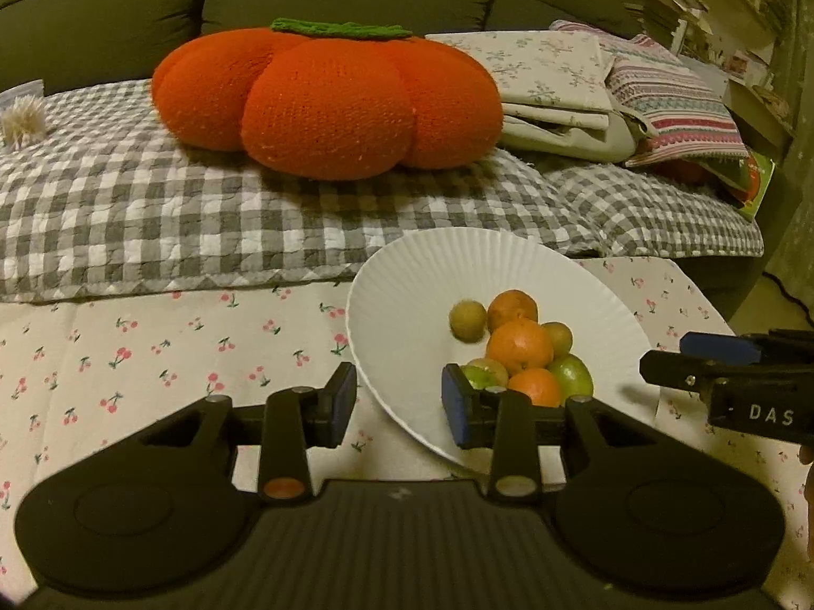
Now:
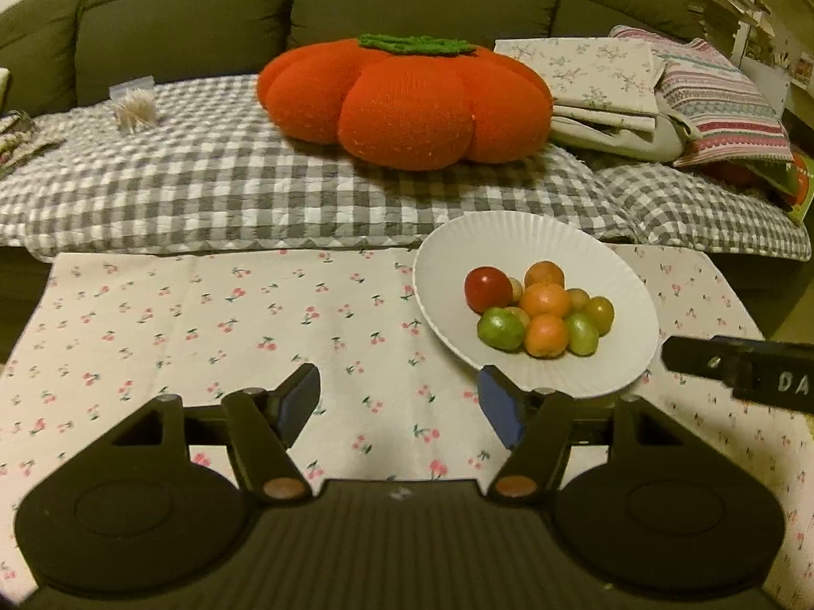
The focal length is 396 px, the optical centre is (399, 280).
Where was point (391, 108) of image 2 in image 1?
[310, 99]
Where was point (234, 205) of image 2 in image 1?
[114, 236]
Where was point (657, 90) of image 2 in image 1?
[606, 85]
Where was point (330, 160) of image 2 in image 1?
[233, 172]
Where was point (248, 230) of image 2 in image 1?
[132, 268]
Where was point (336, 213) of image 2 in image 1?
[240, 240]
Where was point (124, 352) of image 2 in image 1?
out of view
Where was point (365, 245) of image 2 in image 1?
[280, 281]
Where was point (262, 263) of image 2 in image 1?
[151, 311]
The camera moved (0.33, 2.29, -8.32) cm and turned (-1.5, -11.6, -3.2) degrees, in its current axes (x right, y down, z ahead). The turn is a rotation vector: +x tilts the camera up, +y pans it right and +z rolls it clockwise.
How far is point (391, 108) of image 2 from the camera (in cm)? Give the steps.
In image 1: (310, 99)
Lens distortion: too large to triangulate
Estimated depth ≈ 33.0 cm
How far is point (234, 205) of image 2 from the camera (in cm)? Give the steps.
In image 1: (114, 236)
Lens distortion: too large to triangulate
Estimated depth ≈ 35.3 cm
